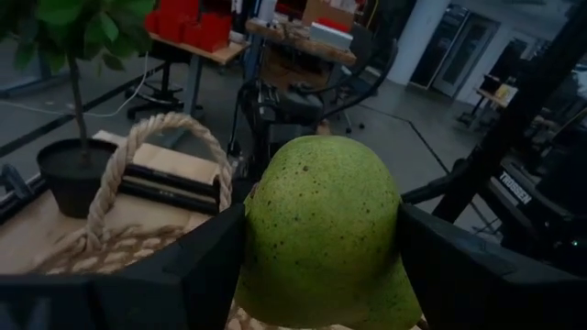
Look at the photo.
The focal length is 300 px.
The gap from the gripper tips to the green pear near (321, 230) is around 17 millimetres.
